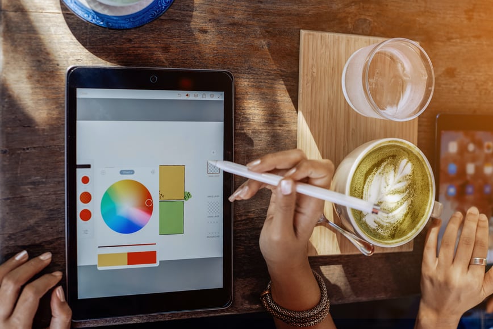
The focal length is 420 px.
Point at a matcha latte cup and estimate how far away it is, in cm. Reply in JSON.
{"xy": [388, 190], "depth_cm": 38.8}
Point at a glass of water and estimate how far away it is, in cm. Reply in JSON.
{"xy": [389, 79], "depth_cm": 41.0}
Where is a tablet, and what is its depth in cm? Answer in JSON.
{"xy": [147, 191], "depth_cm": 38.8}
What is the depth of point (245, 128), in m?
0.417
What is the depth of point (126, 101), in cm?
38.0
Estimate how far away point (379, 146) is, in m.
0.376
